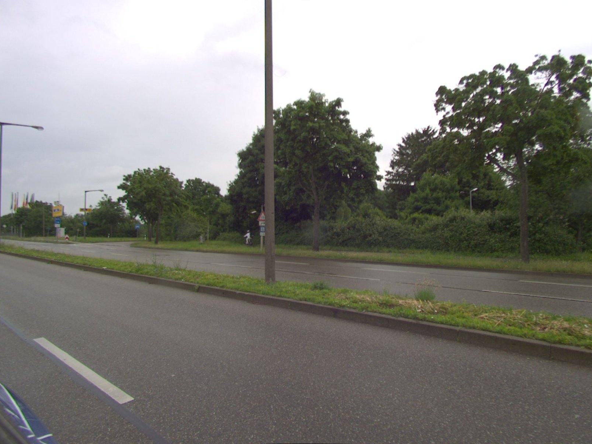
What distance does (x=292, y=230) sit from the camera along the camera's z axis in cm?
3540

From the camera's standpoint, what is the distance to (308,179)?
28286 millimetres

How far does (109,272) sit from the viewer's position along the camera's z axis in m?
12.2

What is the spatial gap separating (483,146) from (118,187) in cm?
5605

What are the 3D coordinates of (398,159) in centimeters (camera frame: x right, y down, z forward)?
(1515, -898, 5408)

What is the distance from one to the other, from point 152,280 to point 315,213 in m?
26.8

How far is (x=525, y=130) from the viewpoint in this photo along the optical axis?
14430mm

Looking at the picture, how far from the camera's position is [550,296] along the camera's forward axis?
8169mm

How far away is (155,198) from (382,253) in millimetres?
27817

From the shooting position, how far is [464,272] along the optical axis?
1573 centimetres

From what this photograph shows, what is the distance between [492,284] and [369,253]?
12176mm

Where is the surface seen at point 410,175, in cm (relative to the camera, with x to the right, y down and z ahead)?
(1628, -642, 5196)

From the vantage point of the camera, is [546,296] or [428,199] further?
[428,199]

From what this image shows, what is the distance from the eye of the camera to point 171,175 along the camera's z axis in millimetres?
42427

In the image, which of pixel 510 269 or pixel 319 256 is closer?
pixel 510 269

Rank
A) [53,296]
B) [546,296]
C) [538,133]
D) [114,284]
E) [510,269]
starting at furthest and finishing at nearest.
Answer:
[510,269] → [538,133] → [114,284] → [53,296] → [546,296]

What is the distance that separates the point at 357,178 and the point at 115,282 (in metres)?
15.9

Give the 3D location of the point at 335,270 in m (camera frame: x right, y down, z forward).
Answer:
(1.65, 1.94, 15.23)

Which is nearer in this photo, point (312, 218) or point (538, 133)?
point (538, 133)

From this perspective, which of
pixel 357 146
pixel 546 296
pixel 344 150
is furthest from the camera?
pixel 357 146

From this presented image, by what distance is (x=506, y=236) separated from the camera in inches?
860

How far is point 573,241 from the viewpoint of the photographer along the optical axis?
20.2 m

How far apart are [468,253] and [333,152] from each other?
10266 millimetres
